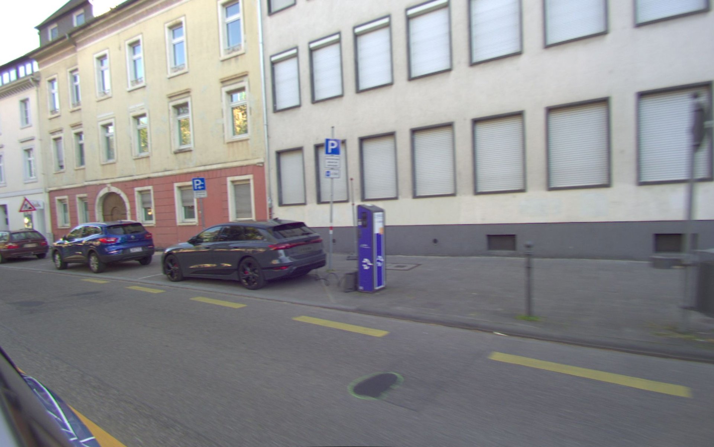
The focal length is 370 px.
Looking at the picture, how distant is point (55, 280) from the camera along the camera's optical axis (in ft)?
37.6

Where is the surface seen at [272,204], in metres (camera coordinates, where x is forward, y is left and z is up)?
(14.16, 3.00, 0.66)

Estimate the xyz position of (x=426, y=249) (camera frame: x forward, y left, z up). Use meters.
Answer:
(11.10, -2.25, -0.80)

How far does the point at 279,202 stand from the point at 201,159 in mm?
4652

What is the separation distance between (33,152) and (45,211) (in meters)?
3.81

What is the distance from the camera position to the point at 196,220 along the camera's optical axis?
53.8 ft

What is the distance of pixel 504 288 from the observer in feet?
23.1

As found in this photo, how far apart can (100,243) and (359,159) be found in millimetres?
8686

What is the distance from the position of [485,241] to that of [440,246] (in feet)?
4.21

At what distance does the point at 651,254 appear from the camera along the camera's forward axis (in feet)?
27.4

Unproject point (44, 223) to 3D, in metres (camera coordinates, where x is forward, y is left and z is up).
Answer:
(24.03, 19.88, -0.08)

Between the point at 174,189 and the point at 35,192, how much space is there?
13.8 metres

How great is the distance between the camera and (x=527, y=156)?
957cm

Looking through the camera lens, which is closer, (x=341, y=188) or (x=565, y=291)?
(x=565, y=291)

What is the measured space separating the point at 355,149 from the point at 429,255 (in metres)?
4.11

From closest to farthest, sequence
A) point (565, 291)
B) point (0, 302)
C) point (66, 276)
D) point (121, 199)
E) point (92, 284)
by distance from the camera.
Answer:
point (565, 291) < point (0, 302) < point (92, 284) < point (66, 276) < point (121, 199)

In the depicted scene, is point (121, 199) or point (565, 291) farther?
point (121, 199)

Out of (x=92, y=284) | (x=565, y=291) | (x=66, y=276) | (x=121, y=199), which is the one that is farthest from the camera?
(x=121, y=199)

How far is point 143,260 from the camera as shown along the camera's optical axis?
13.2 metres

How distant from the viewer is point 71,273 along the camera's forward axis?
42.8 feet

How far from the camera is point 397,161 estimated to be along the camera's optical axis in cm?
1142

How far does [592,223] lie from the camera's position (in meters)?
8.89
